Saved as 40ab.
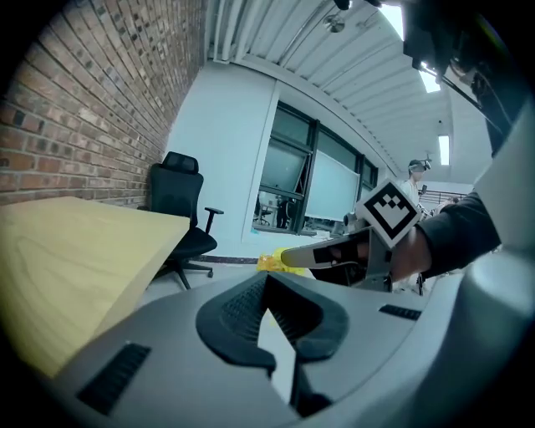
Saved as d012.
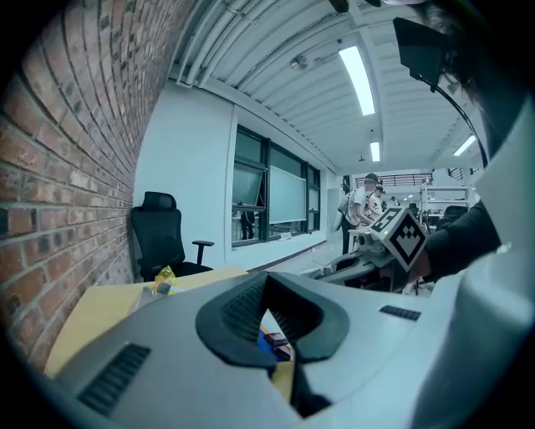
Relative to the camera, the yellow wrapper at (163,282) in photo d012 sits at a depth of twenty-one centimetres.
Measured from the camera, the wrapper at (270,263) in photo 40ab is eighteen centimetres away.
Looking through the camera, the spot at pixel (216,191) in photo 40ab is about one hundred thirty-five centimetres away.
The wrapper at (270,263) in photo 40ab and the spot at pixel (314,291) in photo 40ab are eleven centimetres apart.
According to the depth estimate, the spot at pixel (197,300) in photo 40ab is six centimetres from the camera.
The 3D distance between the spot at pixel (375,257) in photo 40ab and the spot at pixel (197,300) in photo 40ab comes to sixteen centimetres.
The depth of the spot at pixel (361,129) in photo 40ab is two hundred seven centimetres.
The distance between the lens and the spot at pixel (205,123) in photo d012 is one hundred thirty-seven centimetres.
